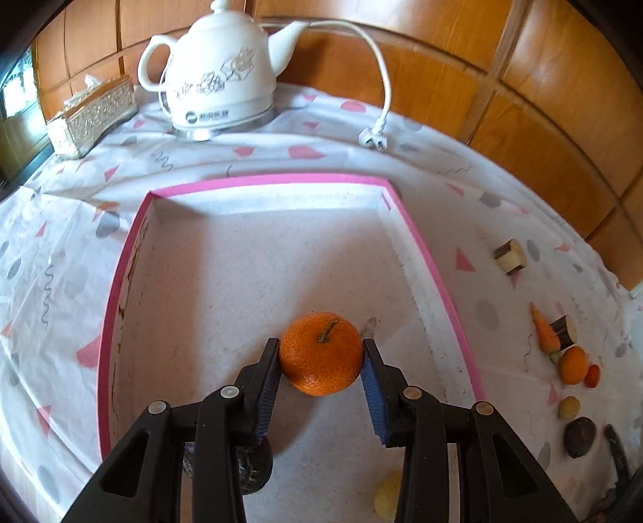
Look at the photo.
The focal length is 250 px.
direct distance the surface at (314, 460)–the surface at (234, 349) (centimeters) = 7.2
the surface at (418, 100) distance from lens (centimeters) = 27.5
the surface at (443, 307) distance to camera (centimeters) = 13.0
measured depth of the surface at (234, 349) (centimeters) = 12.4
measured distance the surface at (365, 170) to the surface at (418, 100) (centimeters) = 20.7
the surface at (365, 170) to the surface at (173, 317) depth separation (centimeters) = 8.4
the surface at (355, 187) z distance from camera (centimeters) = 18.0
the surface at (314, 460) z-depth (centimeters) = 9.9
